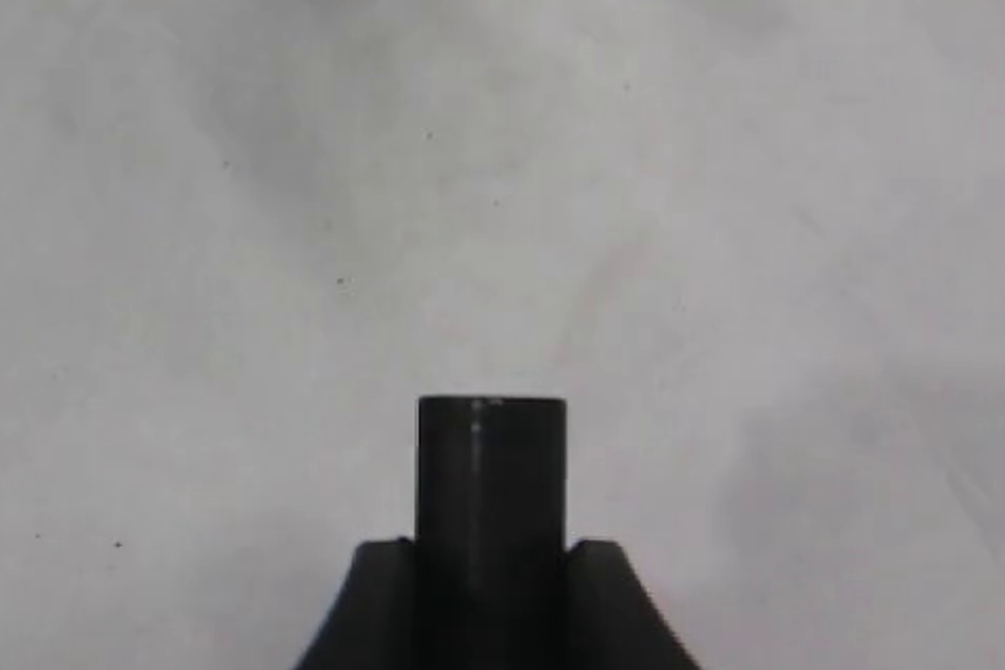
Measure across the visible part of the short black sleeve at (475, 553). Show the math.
Physical span ≈ 1.6 cm
Edges: (415, 553), (564, 553)
Span in the image = 564 - 415 = 149 px
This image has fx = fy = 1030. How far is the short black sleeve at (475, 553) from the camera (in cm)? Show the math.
Distance = focal length * physical span / span in the image = 1030 * 1.6 / 149 = 11.1 cm
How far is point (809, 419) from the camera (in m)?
0.338
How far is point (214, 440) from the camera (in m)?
0.318
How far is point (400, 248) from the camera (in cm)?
32.7
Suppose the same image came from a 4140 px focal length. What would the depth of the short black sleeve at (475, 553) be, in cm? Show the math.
Distance = focal length * physical span / span in the image = 4140 * 1.6 / 149 = 44.5 cm
